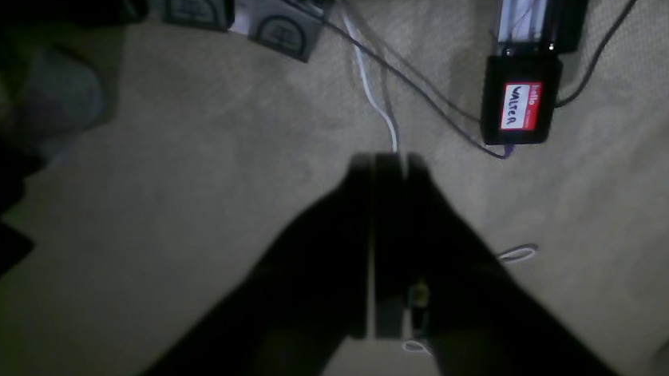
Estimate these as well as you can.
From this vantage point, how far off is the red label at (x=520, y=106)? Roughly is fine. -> 61 centimeters
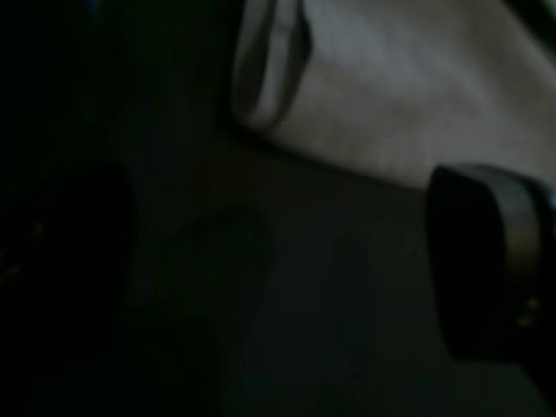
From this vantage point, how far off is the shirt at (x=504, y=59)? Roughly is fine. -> 20 centimeters
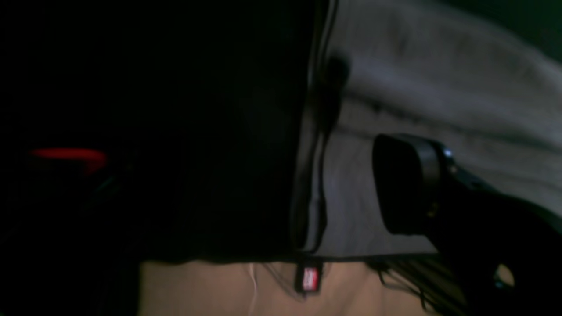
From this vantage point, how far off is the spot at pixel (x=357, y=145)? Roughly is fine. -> 18 centimeters
